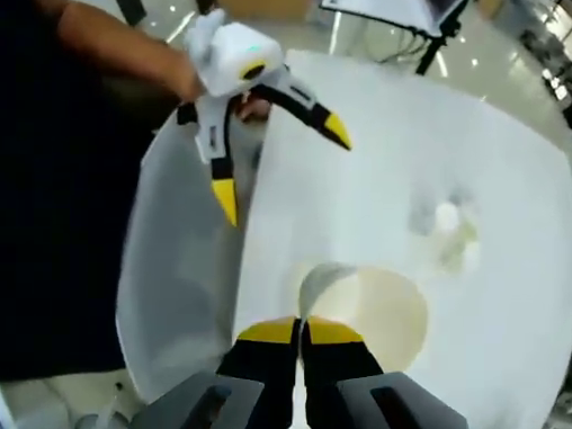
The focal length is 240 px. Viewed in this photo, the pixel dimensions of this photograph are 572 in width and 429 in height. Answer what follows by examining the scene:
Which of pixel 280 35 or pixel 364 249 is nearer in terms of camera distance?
pixel 364 249

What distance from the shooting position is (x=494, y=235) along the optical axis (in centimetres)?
37.2

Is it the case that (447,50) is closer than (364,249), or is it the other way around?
(364,249)

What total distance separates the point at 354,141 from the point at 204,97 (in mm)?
298

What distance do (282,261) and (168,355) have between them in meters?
0.235

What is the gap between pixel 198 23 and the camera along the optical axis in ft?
0.457

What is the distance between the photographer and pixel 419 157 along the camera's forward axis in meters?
0.413

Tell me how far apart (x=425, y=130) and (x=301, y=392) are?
0.566 m

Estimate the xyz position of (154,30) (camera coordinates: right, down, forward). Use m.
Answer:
(-1.395, -1.886, 1.636)

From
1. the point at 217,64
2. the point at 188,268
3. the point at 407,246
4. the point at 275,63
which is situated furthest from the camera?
the point at 407,246

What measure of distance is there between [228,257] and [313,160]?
22.1cm

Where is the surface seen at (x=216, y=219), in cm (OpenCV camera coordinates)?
(-10.9, 0.7, 36.7)

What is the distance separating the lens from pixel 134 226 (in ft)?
0.809

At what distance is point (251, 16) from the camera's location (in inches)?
59.93

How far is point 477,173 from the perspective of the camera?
406 mm

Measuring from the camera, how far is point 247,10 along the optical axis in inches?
57.49

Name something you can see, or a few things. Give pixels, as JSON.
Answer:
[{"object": "held cup", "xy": [376, 315]}]

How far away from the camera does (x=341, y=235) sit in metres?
0.379
